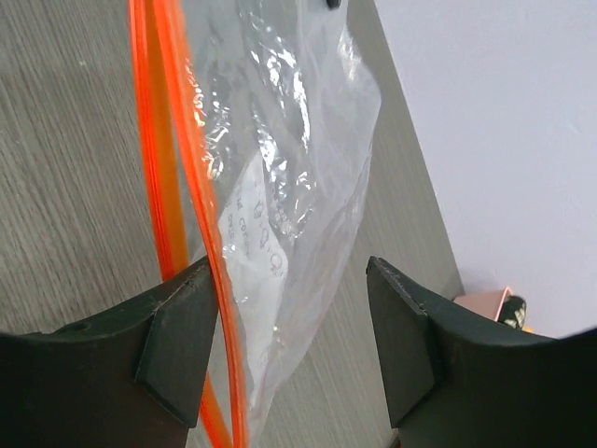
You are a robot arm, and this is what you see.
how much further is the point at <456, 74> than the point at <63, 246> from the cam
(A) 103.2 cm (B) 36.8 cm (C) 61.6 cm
(B)
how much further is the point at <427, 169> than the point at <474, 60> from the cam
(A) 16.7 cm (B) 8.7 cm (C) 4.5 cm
(B)
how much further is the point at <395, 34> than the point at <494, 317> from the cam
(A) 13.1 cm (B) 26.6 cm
(A)
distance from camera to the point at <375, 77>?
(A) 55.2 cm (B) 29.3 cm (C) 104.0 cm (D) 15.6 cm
(A)
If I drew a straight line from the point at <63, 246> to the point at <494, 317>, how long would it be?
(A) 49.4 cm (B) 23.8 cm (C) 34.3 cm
(A)
